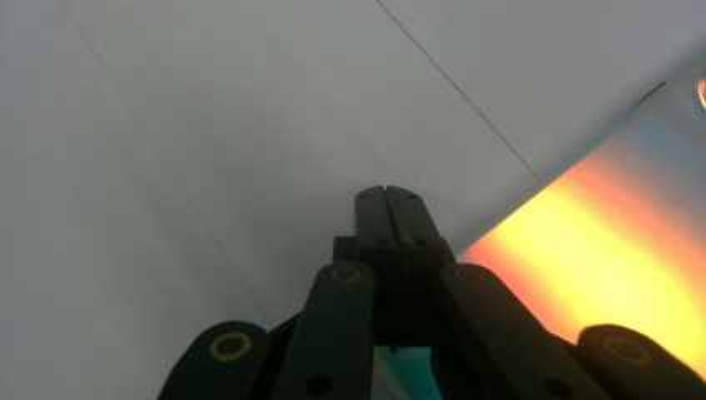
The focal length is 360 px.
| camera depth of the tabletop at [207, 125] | 0.126 metres |
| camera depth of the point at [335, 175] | 0.117 metres |
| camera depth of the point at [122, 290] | 0.124 metres |
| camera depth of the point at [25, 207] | 0.133 metres |
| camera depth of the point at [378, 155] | 0.116 metres |
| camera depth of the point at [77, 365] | 0.123 metres |
